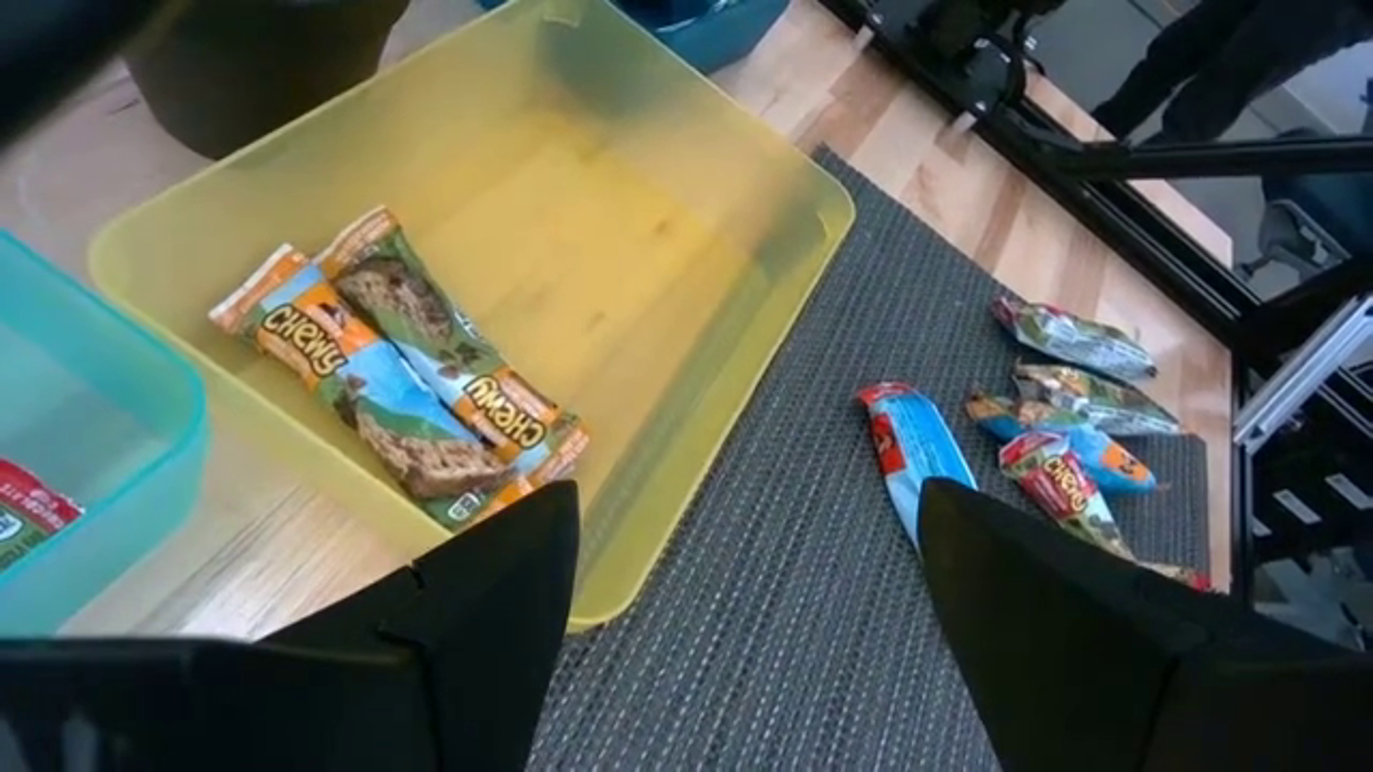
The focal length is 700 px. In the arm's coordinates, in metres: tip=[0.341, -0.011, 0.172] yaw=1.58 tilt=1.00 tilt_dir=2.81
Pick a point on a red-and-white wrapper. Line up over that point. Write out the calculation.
Red-and-white wrapper: pixel (33, 515)
Going straight down, the gripper lands at: (492, 691)
Offset right in the picture ≈ -0.143 m
Offset up in the picture ≈ 0.036 m
Picture right, in the arm's axes = (cos(yaw), sin(yaw)) = (cos(1.58), sin(1.58)) = (-0.009, 1.000)
Picture up, in the arm's axes = (-sin(yaw), cos(yaw)) = (-1.000, -0.009)
Move = offset right × picture right + offset up × picture up = -0.143 × (-0.009, 1.000) + 0.036 × (-1.000, -0.009) = (-0.035, -0.143) m
Target = tip + move = (0.341, -0.011) + (-0.035, -0.143) = (0.306, -0.154) m
Distance to move = √((-0.035)² + (-0.143)²) = 0.147 m
Lined up to begin with (within 0.02 m)? 0.147 ≥ 0.02, so no
